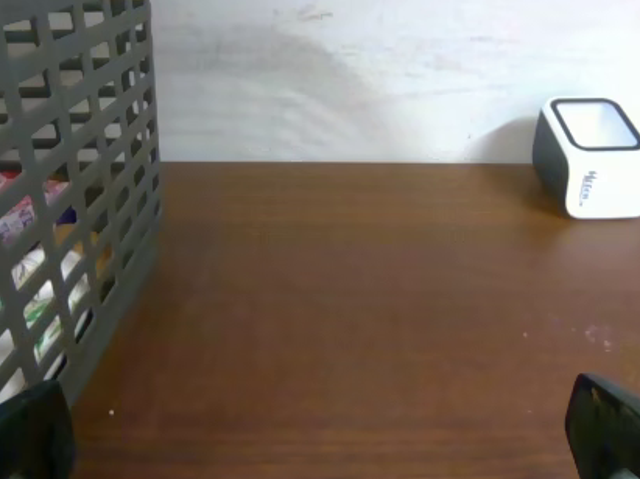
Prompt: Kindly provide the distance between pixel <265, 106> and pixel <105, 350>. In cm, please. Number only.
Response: 35.6

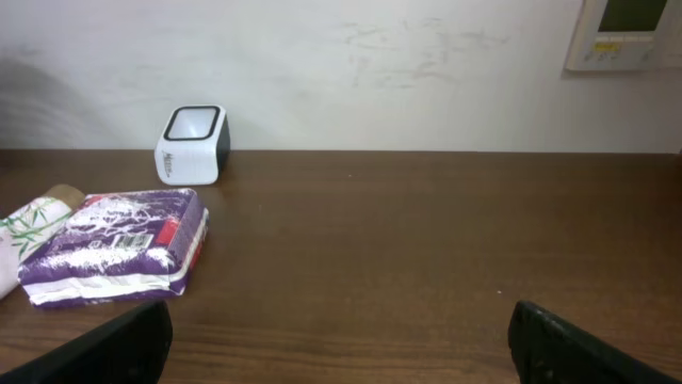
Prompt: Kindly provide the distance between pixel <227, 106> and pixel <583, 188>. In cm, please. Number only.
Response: 57.8

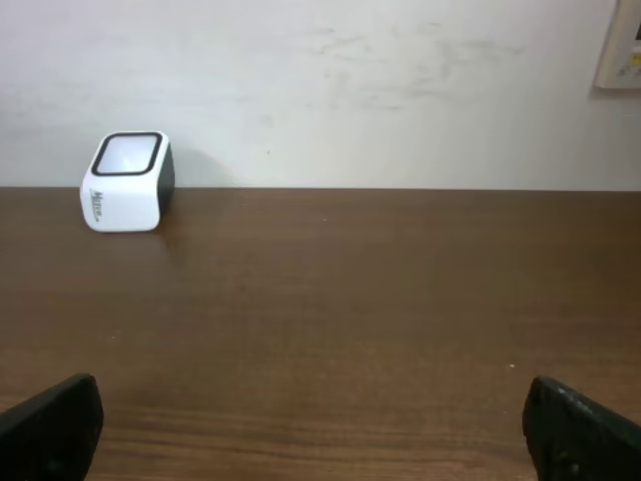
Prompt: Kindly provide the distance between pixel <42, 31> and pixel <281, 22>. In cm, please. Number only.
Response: 30.3

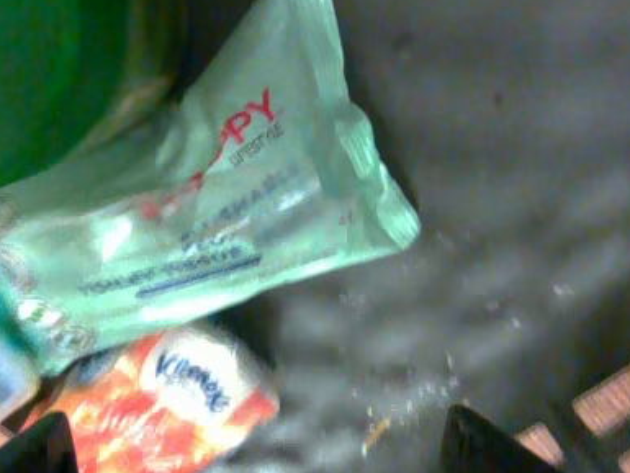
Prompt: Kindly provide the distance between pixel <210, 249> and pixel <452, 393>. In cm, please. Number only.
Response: 10.9

